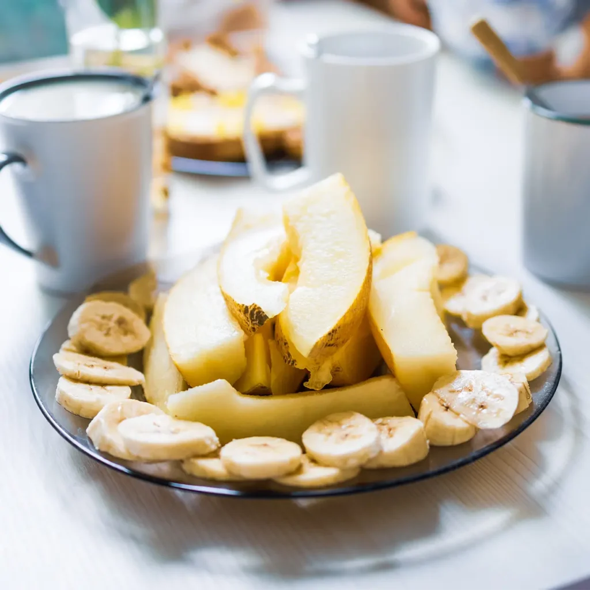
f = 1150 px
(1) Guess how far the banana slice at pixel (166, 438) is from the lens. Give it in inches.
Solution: 18.7
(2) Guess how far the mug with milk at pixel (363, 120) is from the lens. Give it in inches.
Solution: 28.1
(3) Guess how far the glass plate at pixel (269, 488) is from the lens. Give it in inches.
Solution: 18.4
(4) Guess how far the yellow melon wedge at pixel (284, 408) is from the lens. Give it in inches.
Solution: 20.0
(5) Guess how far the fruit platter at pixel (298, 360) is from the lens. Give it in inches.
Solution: 20.3
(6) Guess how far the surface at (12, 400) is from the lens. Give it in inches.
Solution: 23.0
